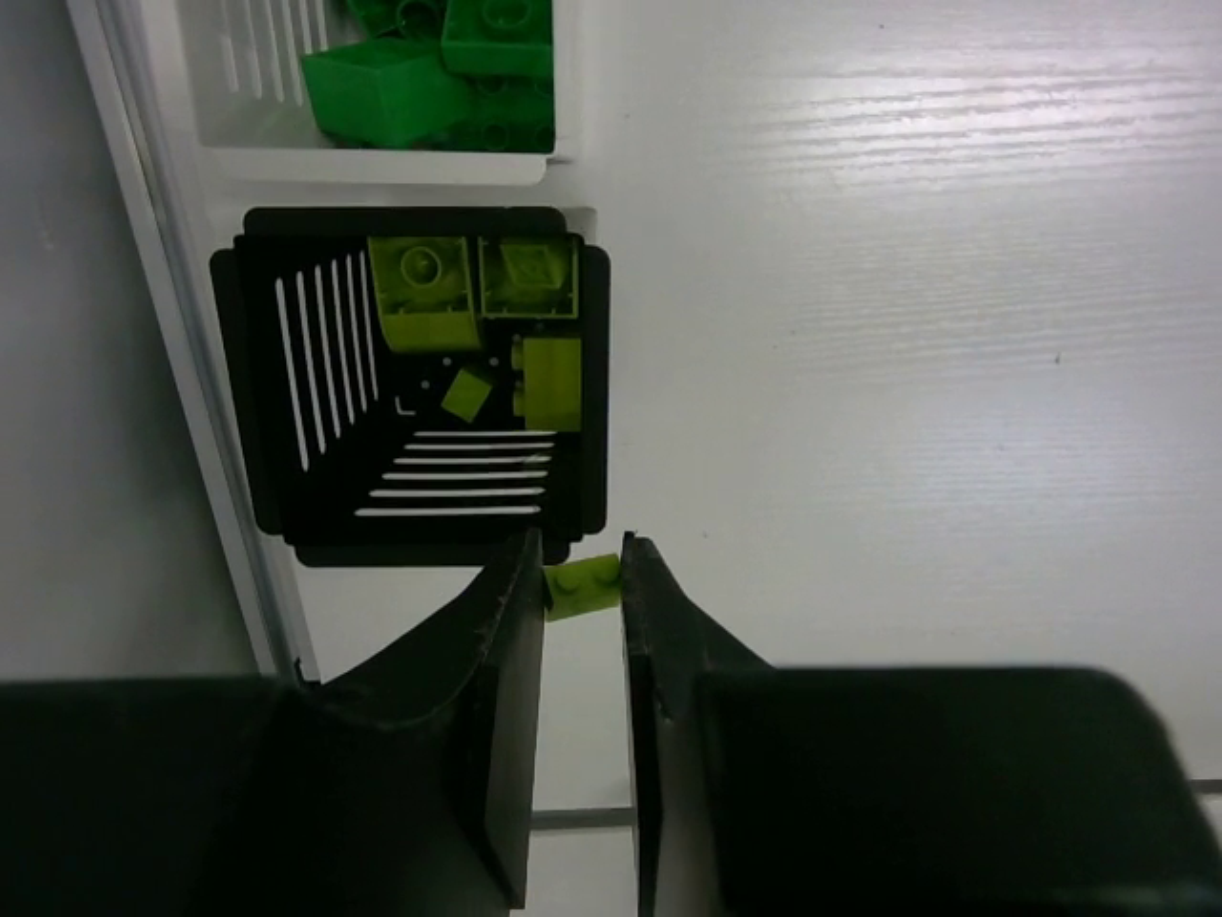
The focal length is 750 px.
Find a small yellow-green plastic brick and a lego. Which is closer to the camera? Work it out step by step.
Small yellow-green plastic brick: pixel (583, 587), depth ≈ 14.7 cm
Lego: pixel (384, 90), depth ≈ 19.2 cm
Comparison: 14.7 < 19.2
Answer: small yellow-green plastic brick
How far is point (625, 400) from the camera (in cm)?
28.0
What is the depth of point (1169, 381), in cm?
27.6
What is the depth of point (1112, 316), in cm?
26.8
